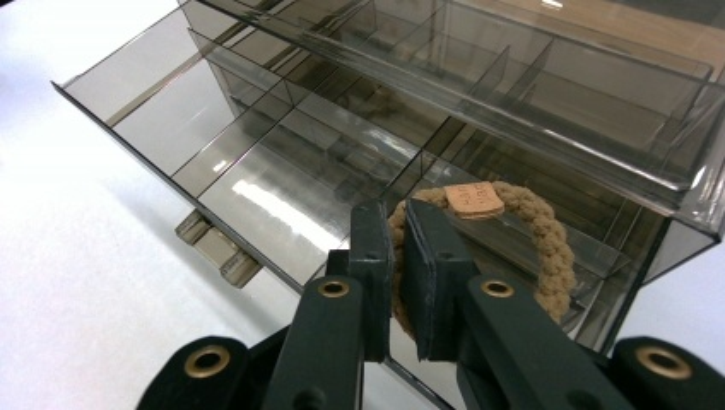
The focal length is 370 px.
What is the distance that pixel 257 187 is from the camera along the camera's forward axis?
0.798ft

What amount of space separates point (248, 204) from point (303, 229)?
4.2 cm

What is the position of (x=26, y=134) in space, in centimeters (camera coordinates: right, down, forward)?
(-26.6, -5.6, 29.2)

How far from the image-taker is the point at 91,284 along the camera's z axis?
0.708 ft

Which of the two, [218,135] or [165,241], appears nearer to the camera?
[165,241]

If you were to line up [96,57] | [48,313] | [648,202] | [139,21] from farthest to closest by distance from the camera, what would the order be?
[139,21] → [96,57] → [48,313] → [648,202]

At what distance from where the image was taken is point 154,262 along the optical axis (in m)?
0.22

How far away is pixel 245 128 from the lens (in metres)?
0.27

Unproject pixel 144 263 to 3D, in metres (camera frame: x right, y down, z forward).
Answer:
(-0.129, 0.035, 0.220)

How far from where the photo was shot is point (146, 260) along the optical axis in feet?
0.72

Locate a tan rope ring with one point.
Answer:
(522, 238)

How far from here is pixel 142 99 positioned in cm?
18.8

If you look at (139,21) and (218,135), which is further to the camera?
(139,21)

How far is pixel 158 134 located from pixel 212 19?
0.422 feet

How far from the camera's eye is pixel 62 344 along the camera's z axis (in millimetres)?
198

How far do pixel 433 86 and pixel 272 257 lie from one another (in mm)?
135

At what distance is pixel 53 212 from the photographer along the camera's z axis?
0.25m
